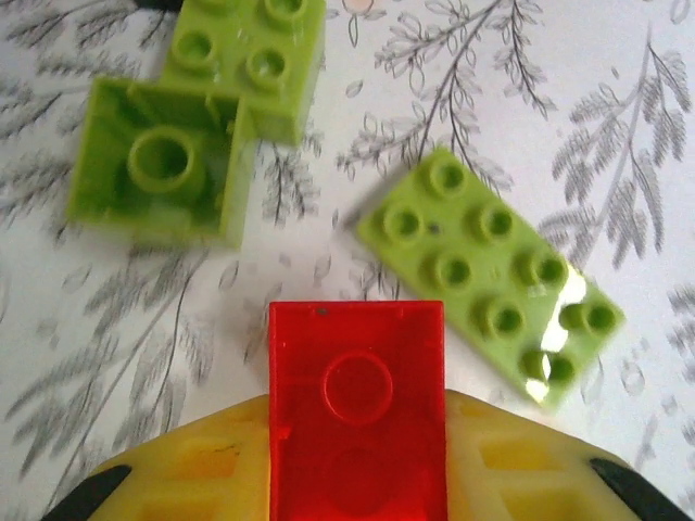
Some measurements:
Prompt: Check: the spot at pixel <403, 266> nearer than 5 centimeters to camera?
Response: nope

Prompt: Need the closer of the spot at pixel <488, 394> and the spot at pixel <411, 350> to the camera.
Response: the spot at pixel <411, 350>

Prompt: distance from camera to the spot at pixel <624, 170>? (Unit: centimetres)
Response: 11.8 centimeters

Prompt: What's the distance from my viewpoint to the spot at pixel <433, 293>? (Unit: centimetres)
Response: 10.0 centimeters

Prompt: How far from the spot at pixel <403, 266> is the spot at pixel <488, 394>? (Unit: centimetres)
Response: 4.0 centimeters

Prompt: distance camera the spot at pixel <536, 399>
(Unit: centimetres)
Response: 10.0 centimeters

Prompt: How far is the spot at pixel <4, 279> from me, looking through this camera? (Unit: centimetres)
Response: 10.2 centimeters

